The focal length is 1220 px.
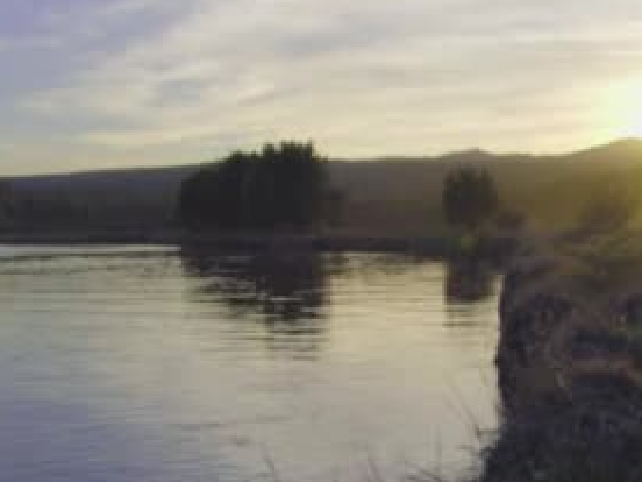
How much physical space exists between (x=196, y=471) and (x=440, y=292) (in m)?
39.5

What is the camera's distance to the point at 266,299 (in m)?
52.9

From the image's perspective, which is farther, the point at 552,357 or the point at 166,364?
the point at 166,364

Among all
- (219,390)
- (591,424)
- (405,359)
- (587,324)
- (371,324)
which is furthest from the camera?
(371,324)

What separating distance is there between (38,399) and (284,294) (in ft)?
101

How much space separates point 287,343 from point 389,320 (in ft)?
25.8

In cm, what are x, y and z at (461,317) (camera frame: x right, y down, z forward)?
(507, 277, 4383)

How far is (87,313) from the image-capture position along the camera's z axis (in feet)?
152

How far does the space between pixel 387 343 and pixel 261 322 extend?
7952 mm

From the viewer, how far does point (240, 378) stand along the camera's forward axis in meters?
28.3

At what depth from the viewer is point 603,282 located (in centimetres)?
3577

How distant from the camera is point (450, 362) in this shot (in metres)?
31.6

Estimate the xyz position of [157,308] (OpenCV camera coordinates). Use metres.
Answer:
(-6.44, 2.65, 47.69)

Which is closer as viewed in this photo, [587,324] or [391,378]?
[587,324]

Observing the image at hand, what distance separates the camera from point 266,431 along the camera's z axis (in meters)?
21.4

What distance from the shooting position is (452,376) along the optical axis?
1143 inches

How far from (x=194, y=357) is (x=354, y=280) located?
3466cm

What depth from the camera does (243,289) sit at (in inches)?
2308

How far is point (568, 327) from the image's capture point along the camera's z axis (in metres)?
22.2

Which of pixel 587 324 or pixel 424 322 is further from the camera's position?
pixel 424 322

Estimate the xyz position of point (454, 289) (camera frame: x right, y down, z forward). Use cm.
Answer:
(647, 237, 5891)

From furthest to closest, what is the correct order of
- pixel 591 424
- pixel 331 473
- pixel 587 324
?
pixel 587 324 > pixel 331 473 > pixel 591 424

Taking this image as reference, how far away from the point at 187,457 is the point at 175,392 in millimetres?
6852
